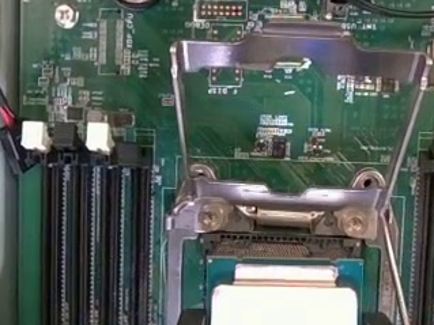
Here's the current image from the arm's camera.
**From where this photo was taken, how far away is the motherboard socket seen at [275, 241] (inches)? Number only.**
6.9

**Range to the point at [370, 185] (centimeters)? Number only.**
17.6

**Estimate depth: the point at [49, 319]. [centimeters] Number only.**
18.5

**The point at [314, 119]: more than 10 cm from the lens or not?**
yes

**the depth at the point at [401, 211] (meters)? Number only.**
0.174

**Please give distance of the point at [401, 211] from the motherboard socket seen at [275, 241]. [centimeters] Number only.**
4.3

